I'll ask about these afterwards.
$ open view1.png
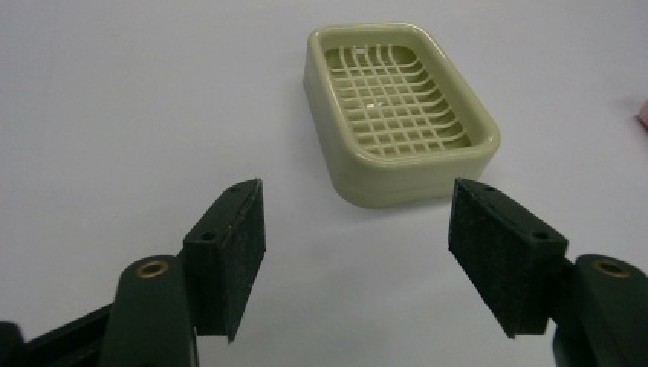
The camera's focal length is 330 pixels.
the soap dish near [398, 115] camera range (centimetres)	19.4
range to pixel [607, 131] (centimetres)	22.8
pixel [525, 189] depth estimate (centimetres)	19.1
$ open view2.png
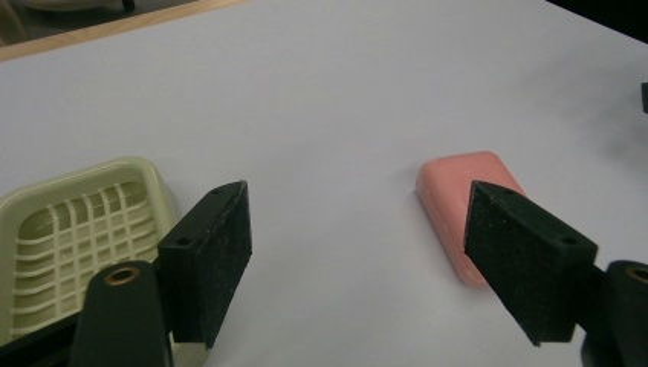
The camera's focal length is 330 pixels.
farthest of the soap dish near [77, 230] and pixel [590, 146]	pixel [590, 146]
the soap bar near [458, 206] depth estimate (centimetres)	18.4
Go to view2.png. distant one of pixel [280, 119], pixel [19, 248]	pixel [280, 119]
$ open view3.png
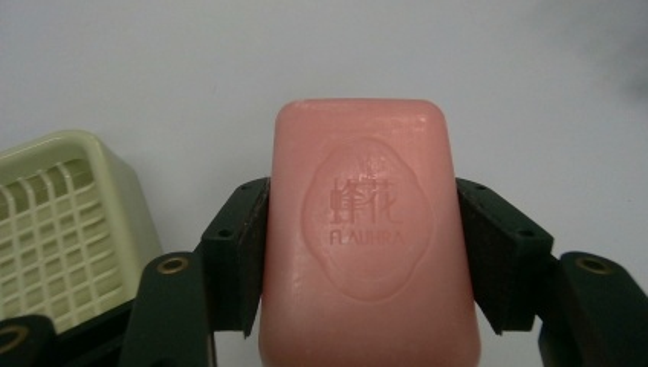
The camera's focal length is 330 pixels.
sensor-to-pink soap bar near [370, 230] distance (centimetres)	7.4
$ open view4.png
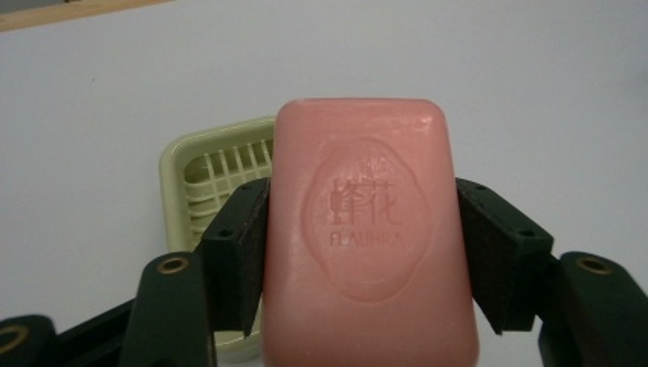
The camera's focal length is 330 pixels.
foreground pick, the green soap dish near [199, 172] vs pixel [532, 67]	green soap dish near [199, 172]
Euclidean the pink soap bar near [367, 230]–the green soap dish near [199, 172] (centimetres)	15.3
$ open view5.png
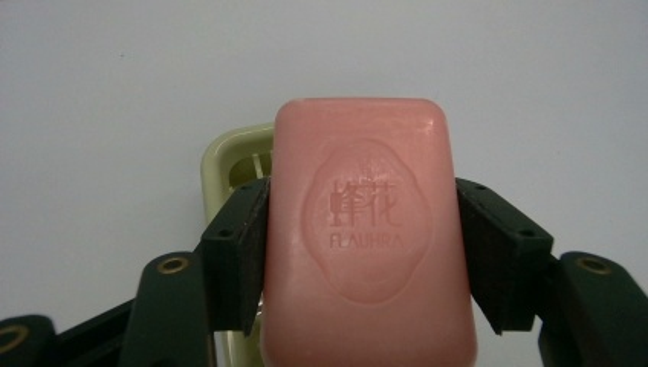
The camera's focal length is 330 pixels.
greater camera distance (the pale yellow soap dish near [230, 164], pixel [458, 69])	pixel [458, 69]
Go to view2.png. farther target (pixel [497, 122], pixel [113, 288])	pixel [497, 122]
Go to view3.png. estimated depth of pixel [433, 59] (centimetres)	23.1
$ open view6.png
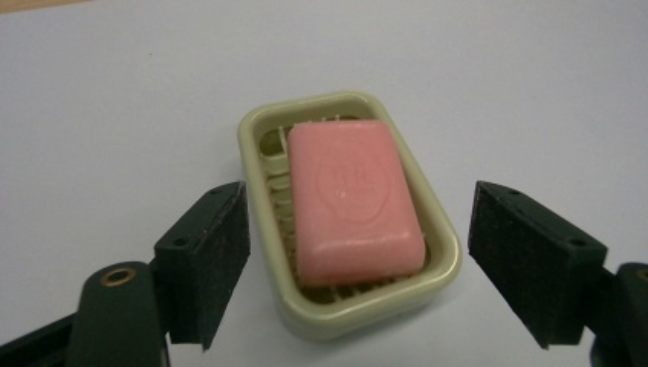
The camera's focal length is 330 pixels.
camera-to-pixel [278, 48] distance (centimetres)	26.5
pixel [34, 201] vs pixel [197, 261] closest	pixel [197, 261]
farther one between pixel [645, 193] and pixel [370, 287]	pixel [645, 193]
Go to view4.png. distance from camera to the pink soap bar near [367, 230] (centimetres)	7.4
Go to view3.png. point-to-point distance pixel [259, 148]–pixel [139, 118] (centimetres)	8.0
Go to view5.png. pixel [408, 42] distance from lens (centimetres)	24.3
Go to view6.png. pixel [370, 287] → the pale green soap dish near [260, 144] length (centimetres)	9.7
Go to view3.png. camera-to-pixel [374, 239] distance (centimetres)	7.4
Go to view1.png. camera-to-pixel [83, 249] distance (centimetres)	14.9
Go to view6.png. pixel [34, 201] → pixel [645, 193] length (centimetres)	36.5
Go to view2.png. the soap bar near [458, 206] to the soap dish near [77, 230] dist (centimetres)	21.1
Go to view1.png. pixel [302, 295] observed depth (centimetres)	14.5
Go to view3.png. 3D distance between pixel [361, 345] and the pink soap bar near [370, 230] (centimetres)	2.4
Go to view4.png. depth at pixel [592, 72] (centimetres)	29.7
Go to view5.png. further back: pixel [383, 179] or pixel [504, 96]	pixel [504, 96]
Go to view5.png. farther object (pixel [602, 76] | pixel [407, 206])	pixel [602, 76]
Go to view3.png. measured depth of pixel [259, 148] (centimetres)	19.6
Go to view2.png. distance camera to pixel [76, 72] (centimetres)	29.2
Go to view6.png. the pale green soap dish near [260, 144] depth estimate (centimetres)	18.6
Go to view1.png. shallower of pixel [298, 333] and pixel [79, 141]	pixel [298, 333]
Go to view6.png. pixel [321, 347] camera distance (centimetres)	15.1
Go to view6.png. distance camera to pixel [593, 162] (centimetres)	22.1
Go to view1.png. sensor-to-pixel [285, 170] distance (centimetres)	18.5
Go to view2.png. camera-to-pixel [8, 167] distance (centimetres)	22.7
